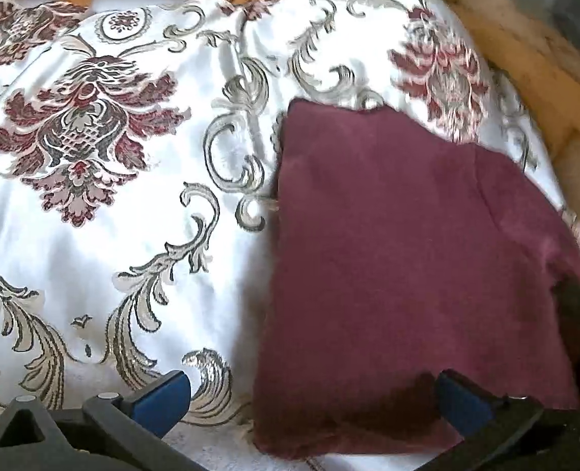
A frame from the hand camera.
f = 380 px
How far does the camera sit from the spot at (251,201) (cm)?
29.2cm.
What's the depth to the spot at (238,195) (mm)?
293mm.
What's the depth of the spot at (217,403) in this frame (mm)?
191mm.
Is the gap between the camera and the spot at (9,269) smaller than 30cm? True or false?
True.
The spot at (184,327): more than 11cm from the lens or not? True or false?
True.
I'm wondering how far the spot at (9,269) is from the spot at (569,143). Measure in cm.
58.8cm.
